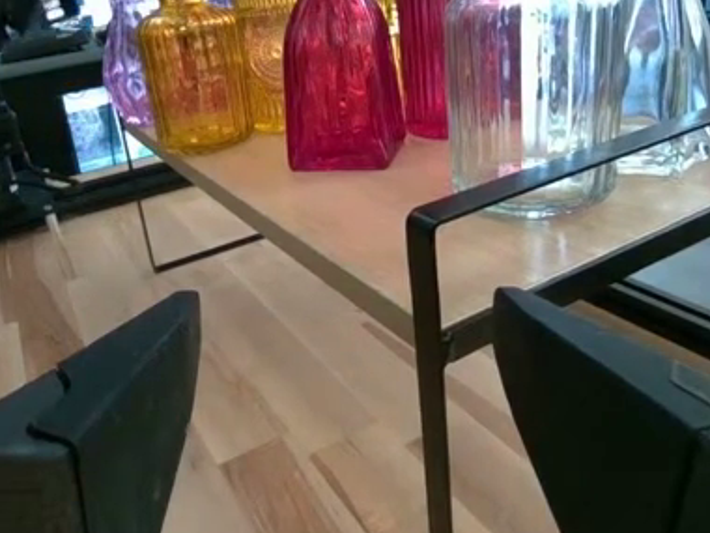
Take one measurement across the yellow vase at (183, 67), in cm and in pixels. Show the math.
Actual size ≈ 5.7 cm
Opposite edges: (146, 74), (242, 58)
Size in pixels = √((242 − 146)² + (74 − 58)²) = 97 px
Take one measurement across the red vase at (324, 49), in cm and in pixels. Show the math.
Actual size ≈ 5.1 cm
Opposite edges: (285, 51), (389, 47)
Size in pixels = √((389 − 285)² + (51 − 47)²) = 104 px
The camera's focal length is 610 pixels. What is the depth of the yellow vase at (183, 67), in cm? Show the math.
Distance = focal length × actual size ÷ size in pixels = 610 × 5.7 ÷ 97 = 35.8 cm
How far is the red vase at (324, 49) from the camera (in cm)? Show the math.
Distance = focal length × actual size ÷ size in pixels = 610 × 5.1 ÷ 104 = 29.9 cm
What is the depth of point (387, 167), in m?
0.297
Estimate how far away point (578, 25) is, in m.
0.201
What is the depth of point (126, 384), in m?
0.071
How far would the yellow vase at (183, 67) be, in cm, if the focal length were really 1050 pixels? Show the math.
Distance = focal length × actual size ÷ size in pixels = 1050 × 5.7 ÷ 97 = 61.7 cm
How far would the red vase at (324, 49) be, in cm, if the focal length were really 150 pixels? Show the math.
Distance = focal length × actual size ÷ size in pixels = 150 × 5.1 ÷ 104 = 7.4 cm
